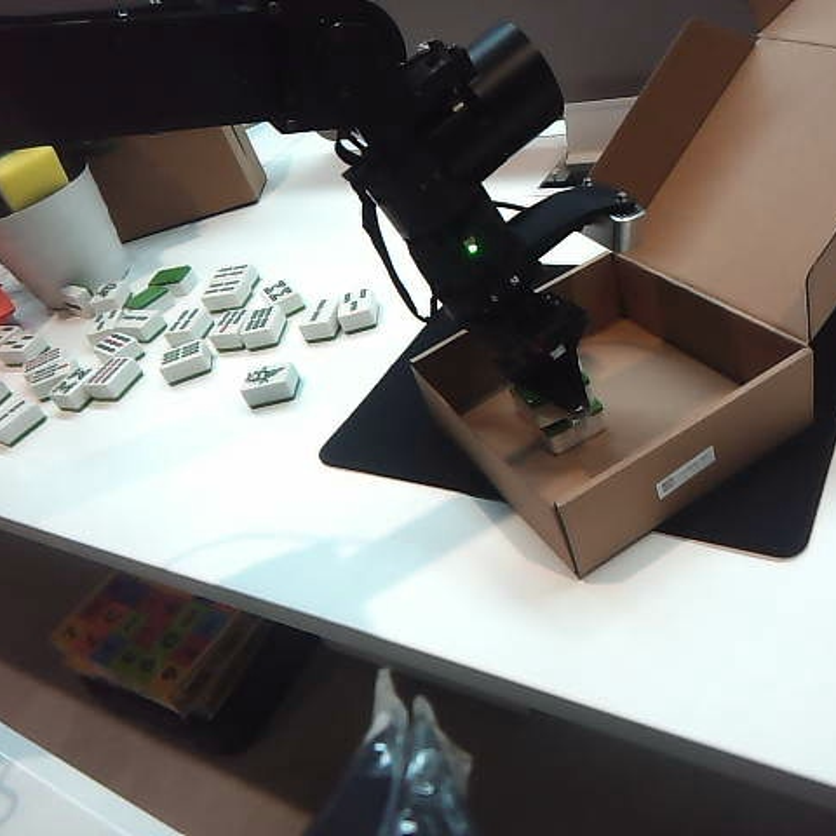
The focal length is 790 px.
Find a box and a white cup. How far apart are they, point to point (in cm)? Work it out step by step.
Box: pixel (774, 148), depth: about 54.4 cm
White cup: pixel (61, 242), depth: about 93.1 cm
Gap across the image: about 69.0 cm
Depth gap = 93.1 - 54.4 = 38.7 cm
Distance = sqrt(gap across the image^2 + depth gap^2) = sqrt(69.0^2 + 38.7^2) = 79.1 cm
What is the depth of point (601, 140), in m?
0.915
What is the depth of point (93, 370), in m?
0.801
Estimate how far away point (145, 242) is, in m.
1.103
